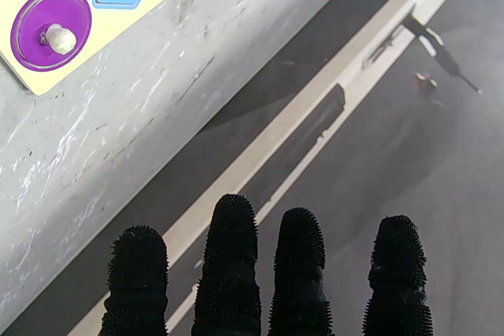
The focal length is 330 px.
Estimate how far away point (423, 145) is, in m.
0.698
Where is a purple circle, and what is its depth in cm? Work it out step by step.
Location: (50, 28)
Endpoints: (11, 30), (90, 30)
Apparent span = 90 - 11 = 79 px
Real span: about 4.4 cm
Distance = focal length * real span / apparent span = 330 * 4.4 / 79 = 18.4 cm
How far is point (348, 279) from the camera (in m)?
0.585
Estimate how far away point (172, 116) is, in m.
0.404
